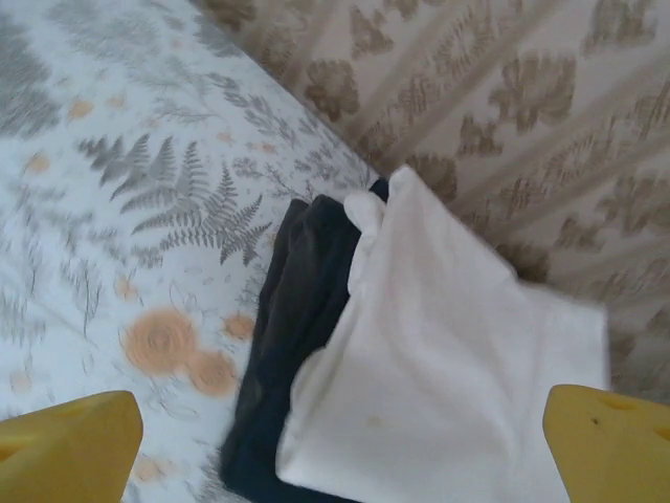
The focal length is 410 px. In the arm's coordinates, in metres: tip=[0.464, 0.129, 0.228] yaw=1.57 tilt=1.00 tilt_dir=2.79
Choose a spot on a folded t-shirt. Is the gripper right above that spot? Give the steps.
Folded t-shirt: at (440, 367)
Going straight down, the gripper lands at: (181, 442)
Gap right in the image: about 0.132 m
Gap up in the image: about 0.040 m
Image right, in the arm's axes = (cos(yaw), sin(yaw)) = (cos(1.57), sin(1.57)) = (0.001, 1.000)
Image up, in the arm's axes = (-sin(yaw), cos(yaw)) = (-1.000, 0.001)
Move = gap right * image right + gap up * image up = 0.132 * (0.001, 1.000) + 0.040 * (-1.000, 0.001) = (-0.040, 0.132) m
Goal = tip + move = (0.464, 0.129) + (-0.040, 0.132) = (0.424, 0.261) m
Length of the move = sqrt((-0.040)^2 + 0.132^2) = 0.138 m
Lined up (within 0.02 m)? 0.138 >= 0.02, so no
